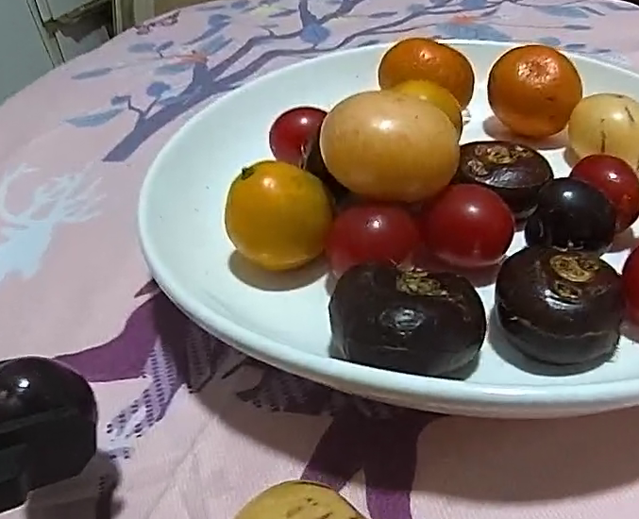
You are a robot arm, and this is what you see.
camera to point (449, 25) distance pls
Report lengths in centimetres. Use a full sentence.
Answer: Seen from the camera, point (449, 25) lies at a depth of 45.8 centimetres.
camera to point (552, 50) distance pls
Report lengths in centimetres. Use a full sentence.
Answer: Seen from the camera, point (552, 50) lies at a depth of 25.2 centimetres.
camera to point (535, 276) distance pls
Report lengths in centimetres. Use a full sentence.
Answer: Seen from the camera, point (535, 276) lies at a depth of 15.4 centimetres.
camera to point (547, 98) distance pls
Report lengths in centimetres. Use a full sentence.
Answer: Seen from the camera, point (547, 98) lies at a depth of 24.6 centimetres.
